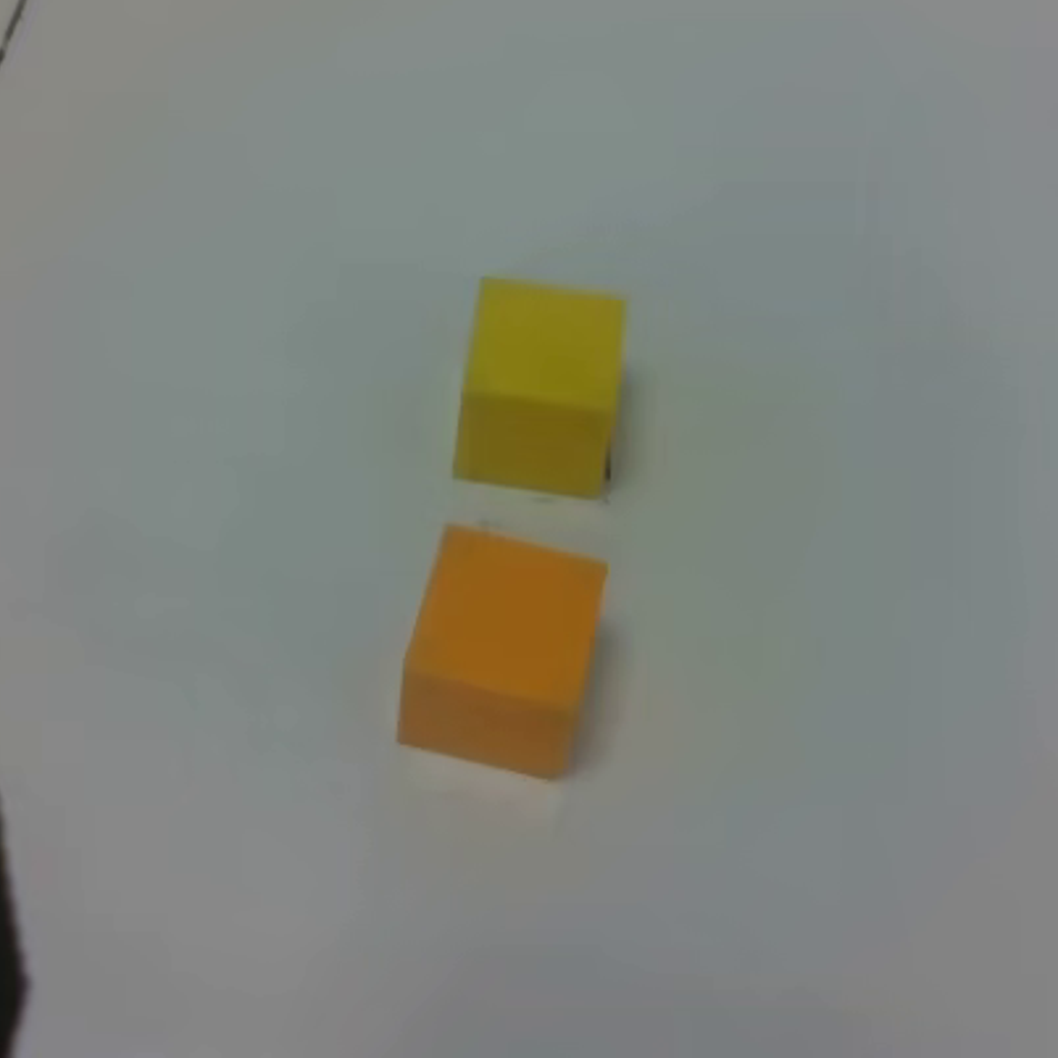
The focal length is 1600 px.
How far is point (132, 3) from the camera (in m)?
0.545
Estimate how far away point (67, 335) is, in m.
0.454
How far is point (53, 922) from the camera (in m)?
0.350
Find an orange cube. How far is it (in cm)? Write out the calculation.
Pixel: (506, 648)
Opposite edges: (475, 762), (530, 543)
Apparent span = √((530 − 475)² + (762 − 543)²) = 226 px
True span ≈ 5.4 cm
Distance = focal length × true span ÷ apparent span = 1600 × 5.4 ÷ 226 = 38.2 cm
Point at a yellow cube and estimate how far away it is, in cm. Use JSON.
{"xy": [538, 388], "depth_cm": 41.0}
